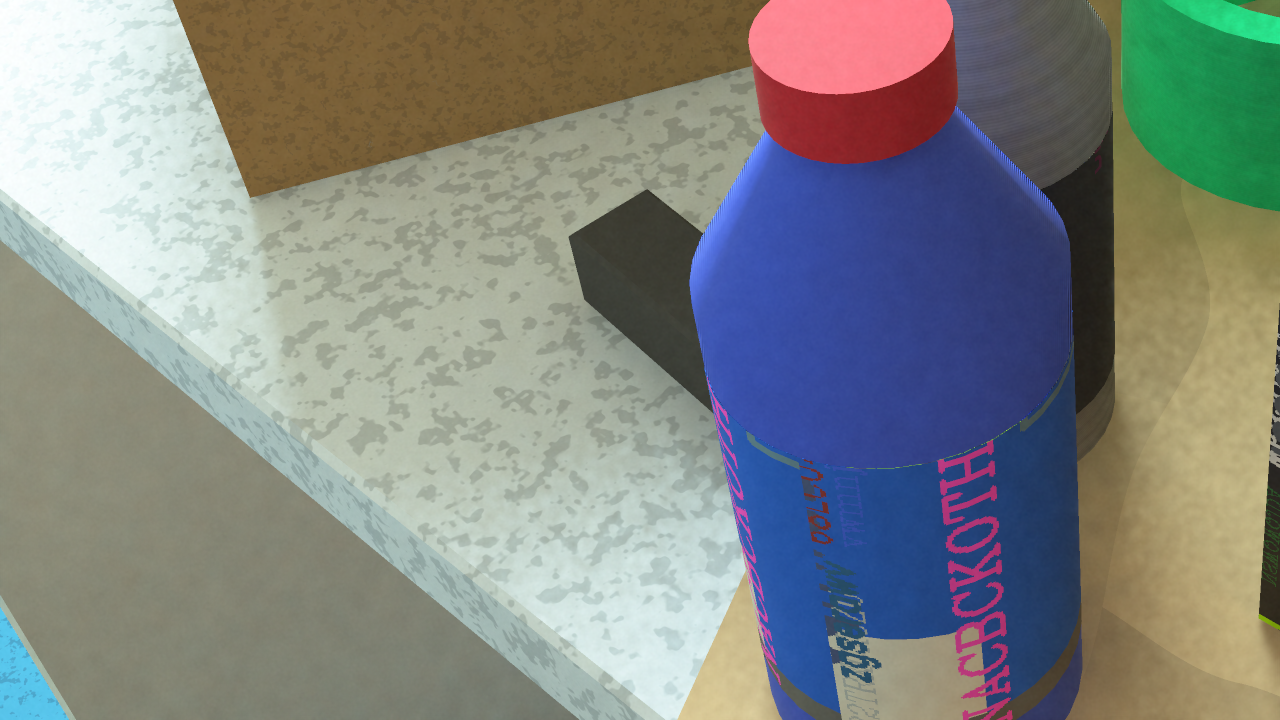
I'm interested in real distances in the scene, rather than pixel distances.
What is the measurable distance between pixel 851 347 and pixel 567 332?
0.188 metres

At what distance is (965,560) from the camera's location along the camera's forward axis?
1.149 feet

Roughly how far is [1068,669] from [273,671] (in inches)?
33.68

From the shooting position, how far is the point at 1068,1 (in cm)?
38.3

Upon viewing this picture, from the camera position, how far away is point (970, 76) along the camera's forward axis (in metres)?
0.376

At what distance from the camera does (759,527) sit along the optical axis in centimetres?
36.2

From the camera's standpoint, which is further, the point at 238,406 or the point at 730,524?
the point at 238,406

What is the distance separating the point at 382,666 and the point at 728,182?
2.564 ft

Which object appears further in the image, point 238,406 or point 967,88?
point 238,406

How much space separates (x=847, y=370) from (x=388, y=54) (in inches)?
9.71

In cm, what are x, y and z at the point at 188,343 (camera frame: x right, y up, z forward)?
(-11.1, 0.4, 52.2)

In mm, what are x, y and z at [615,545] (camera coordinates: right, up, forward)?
(-5, -40, 453)

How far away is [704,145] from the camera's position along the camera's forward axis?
542mm

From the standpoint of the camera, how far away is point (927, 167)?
31.4cm

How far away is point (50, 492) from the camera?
40.20 inches

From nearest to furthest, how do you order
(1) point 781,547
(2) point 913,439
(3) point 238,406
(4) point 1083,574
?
(2) point 913,439 → (1) point 781,547 → (4) point 1083,574 → (3) point 238,406

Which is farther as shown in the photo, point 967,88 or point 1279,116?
point 1279,116

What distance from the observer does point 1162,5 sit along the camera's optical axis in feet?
1.559

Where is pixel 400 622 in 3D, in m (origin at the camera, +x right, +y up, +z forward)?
(-0.142, -0.155, 1.250)

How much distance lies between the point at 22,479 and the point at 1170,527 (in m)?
0.701

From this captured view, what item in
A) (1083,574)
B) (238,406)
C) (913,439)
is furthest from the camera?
(238,406)

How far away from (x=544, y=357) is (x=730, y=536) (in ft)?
0.242

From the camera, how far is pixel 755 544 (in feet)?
1.211
